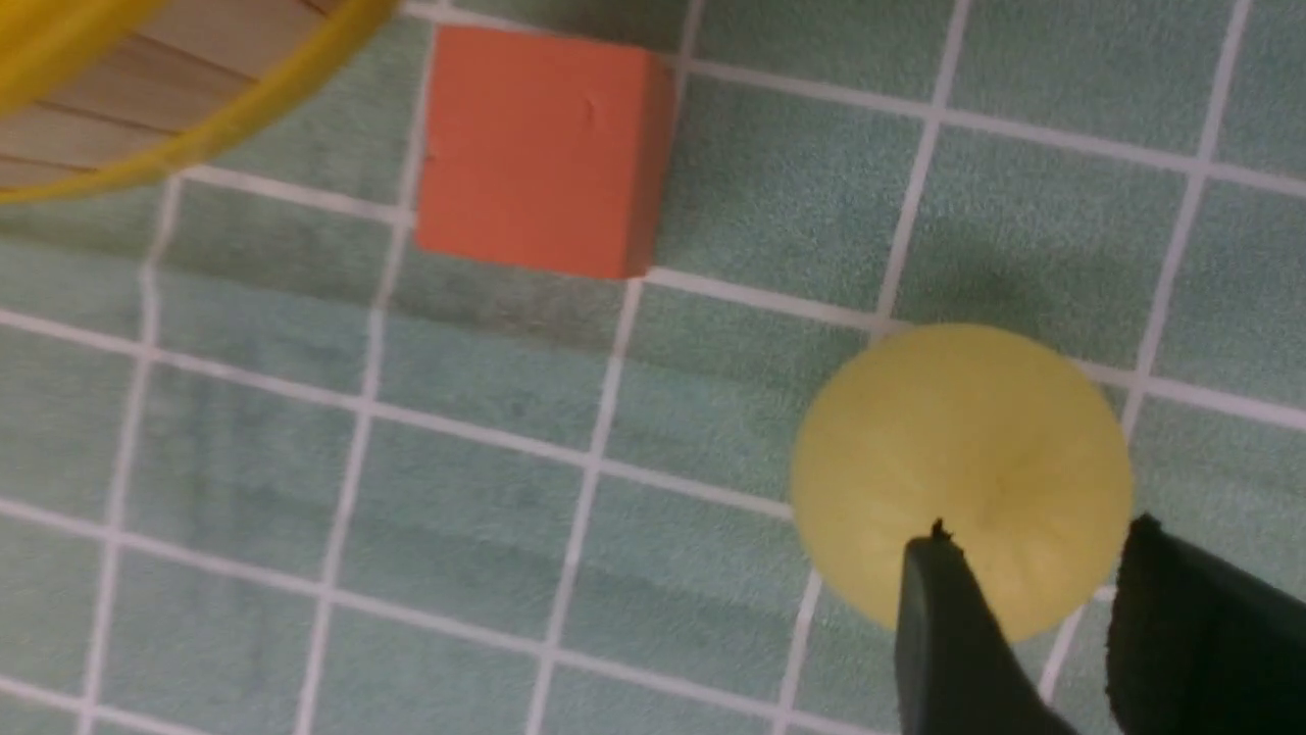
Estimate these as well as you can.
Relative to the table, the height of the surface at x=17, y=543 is 0.000 m.
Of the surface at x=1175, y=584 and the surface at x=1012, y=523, the surface at x=1012, y=523 is lower.
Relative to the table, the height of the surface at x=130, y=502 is 0.000 m.
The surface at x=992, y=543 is 0.039 m above the table.
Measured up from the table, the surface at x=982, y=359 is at 0.031 m.
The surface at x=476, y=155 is 0.035 m above the table.
